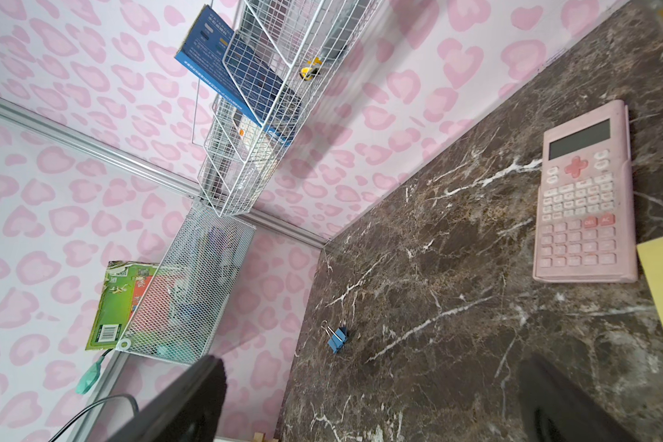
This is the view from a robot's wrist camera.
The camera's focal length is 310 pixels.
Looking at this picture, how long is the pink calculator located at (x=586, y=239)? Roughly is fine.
16 centimeters
